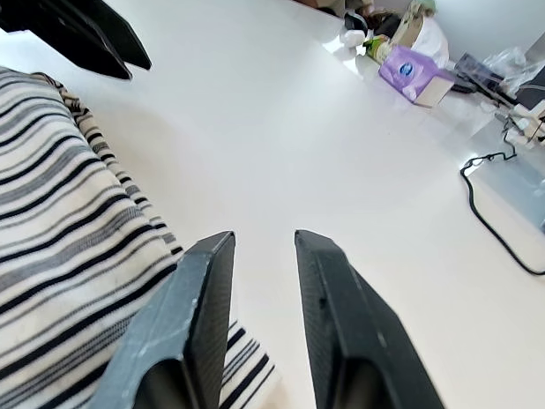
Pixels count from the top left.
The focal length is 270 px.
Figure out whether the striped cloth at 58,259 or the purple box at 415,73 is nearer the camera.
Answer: The striped cloth
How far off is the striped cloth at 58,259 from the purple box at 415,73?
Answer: Approximately 71.3 centimetres
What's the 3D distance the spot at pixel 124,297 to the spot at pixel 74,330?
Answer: Approximately 2.3 centimetres
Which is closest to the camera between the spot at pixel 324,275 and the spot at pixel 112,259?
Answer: The spot at pixel 324,275
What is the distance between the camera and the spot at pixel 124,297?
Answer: Approximately 12.8 centimetres
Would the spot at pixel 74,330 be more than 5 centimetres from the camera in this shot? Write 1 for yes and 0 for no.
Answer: 1
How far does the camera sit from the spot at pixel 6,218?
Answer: Approximately 13.3 centimetres
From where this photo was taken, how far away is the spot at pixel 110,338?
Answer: Approximately 11.6 centimetres
